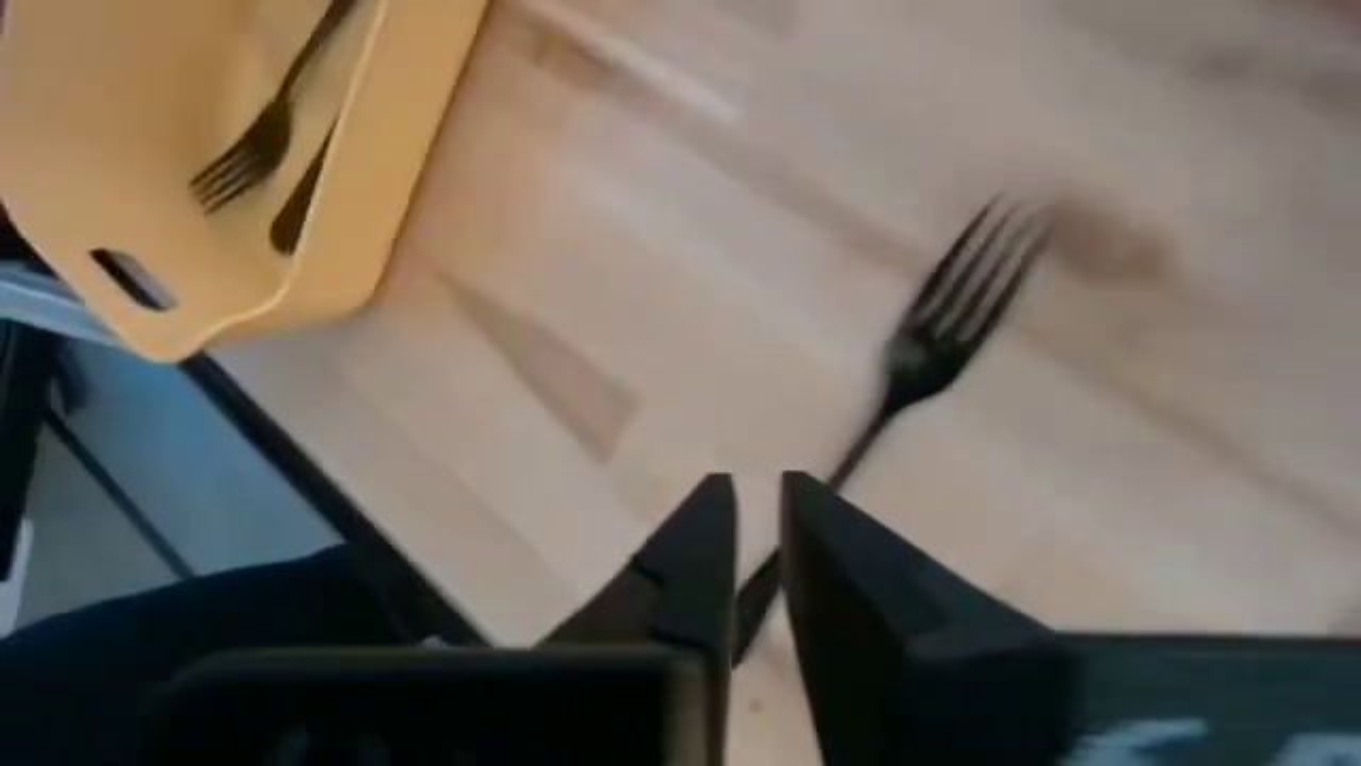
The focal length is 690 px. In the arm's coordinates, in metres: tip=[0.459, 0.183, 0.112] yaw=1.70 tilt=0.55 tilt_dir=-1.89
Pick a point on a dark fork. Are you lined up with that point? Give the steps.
Dark fork: pixel (936, 362)
Where the gripper would land: (910, 402)
Error right in the image: about 0.007 m
Error up in the image: about 0.012 m
Image right, in the arm's axes = (cos(yaw), sin(yaw)) = (cos(1.70), sin(1.70)) = (-0.129, 0.992)
Image up, in the arm's axes = (-sin(yaw), cos(yaw)) = (-0.992, -0.129)
Move = error right * image right + error up * image up = 0.007 * (-0.129, 0.992) + 0.012 * (-0.992, -0.129) = (-0.013, 0.005) m
Goal = tip + move = (0.459, 0.183) + (-0.013, 0.005) = (0.446, 0.188) m
Length of the move = sqrt((-0.013)^2 + 0.005^2) = 0.014 m
Lined up (within 0.02 m)? 0.014 < 0.02, so yes
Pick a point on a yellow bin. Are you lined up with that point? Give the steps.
Yellow bin: pixel (128, 118)
Where the gripper would land: (910, 402)
Error right in the image: about -0.313 m
Error up in the image: about 0.107 m
Image right, in the arm's axes = (cos(yaw), sin(yaw)) = (cos(1.70), sin(1.70)) = (-0.129, 0.992)
Image up, in the arm's axes = (-sin(yaw), cos(yaw)) = (-0.992, -0.129)
Move = error right * image right + error up * image up = -0.313 * (-0.129, 0.992) + 0.107 * (-0.992, -0.129) = (-0.066, -0.324) m
Goal = tip + move = (0.459, 0.183) + (-0.066, -0.324) = (0.393, -0.141) m
Length of the move = sqrt((-0.066)^2 + (-0.324)^2) = 0.331 m
Lined up (within 0.02 m)? 0.331 >= 0.02, so no
